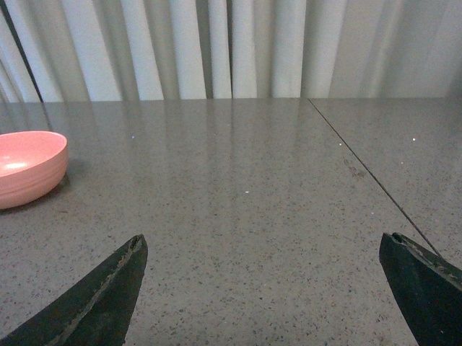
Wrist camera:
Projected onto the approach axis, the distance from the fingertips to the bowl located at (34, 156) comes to 27.3 cm.
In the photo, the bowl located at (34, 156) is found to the left of the gripper.
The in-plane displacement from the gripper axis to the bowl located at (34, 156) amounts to 27.8 cm left and 10.2 cm down.
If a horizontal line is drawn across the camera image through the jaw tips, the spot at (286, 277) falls below it.
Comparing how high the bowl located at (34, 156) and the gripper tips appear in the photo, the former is higher.
